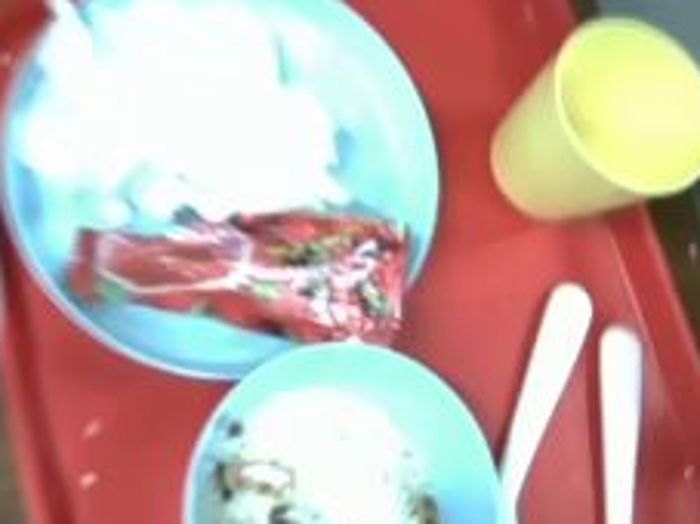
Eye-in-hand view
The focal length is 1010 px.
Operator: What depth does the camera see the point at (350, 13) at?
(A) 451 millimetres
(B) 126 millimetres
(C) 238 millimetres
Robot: (A) 451 millimetres
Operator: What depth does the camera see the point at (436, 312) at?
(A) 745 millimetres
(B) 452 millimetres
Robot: (B) 452 millimetres
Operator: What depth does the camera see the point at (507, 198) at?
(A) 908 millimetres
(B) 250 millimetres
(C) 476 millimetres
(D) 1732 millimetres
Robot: (C) 476 millimetres
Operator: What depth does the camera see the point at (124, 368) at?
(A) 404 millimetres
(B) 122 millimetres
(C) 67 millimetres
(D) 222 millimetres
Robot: (A) 404 millimetres
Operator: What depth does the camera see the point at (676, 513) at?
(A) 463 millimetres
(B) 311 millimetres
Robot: (A) 463 millimetres
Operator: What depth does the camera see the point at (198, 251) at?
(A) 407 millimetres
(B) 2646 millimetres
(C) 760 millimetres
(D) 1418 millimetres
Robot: (A) 407 millimetres
